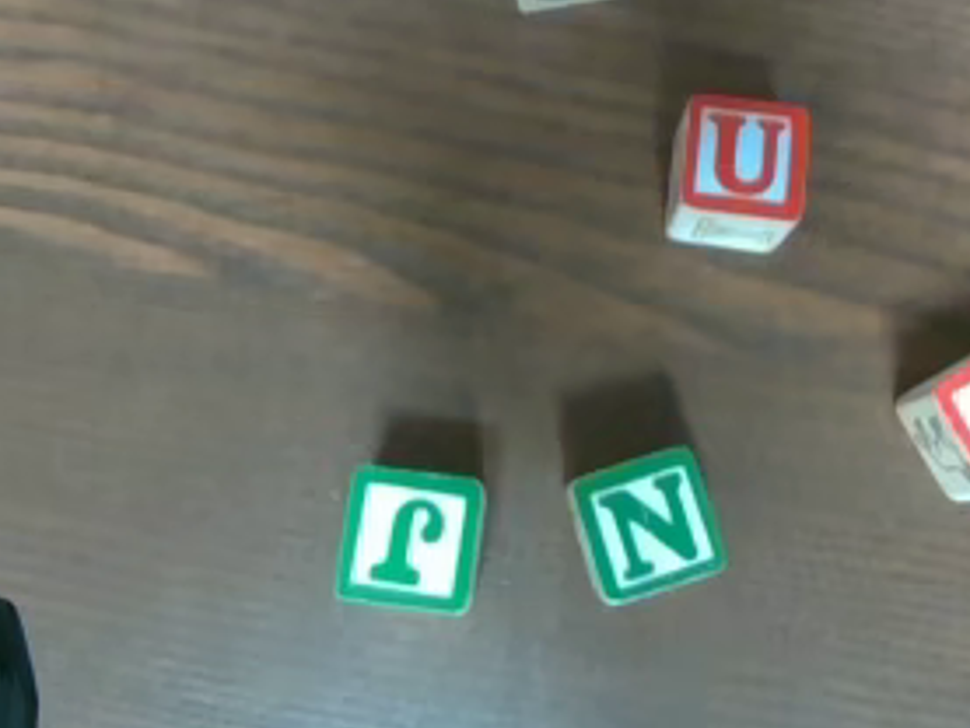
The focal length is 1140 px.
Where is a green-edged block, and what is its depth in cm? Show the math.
Pixel: (653, 540)
Opposite edges: (582, 547), (712, 506)
Span in pixels = √((712 - 582)² + (547 - 506)²) = 136 px
Real span ≈ 3.1 cm
Depth = focal length × real span / span in pixels = 1140 × 3.1 / 136 = 26.0 cm
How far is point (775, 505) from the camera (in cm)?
28.9
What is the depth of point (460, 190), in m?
0.308
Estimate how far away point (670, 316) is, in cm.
30.1
